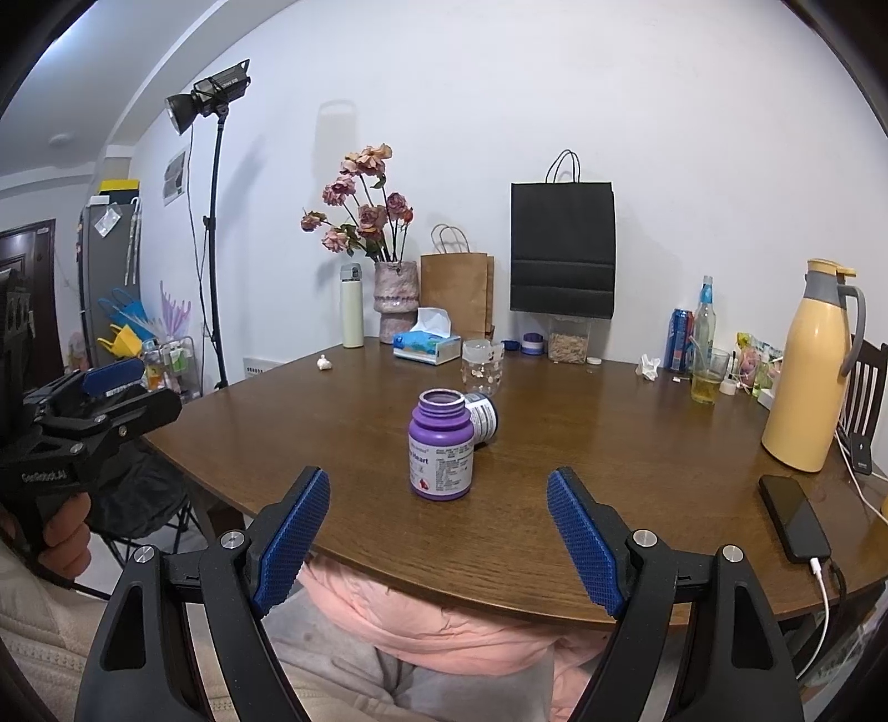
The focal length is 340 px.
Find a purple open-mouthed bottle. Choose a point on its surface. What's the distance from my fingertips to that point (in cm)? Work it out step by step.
Where the fingertips would meet: pixel (441, 470), depth ~ 12.9 cm
Purple open-mouthed bottle: pixel (442, 451), depth ~ 29.9 cm
Forward = object depth - fingertip depth = 29.9 - 12.9 = 17.0 cm
Right of the fingertips ~ 0.2 cm
Down from the fingertips ~ 3.1 cm
Total distance = sqrt(forward**2 + right**2 + down**2) = sqrt(17.0**2 + 0.2**2 + 3.1**2) = 17.3 cm
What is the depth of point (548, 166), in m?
0.757
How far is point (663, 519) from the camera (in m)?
0.264
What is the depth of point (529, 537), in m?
0.267
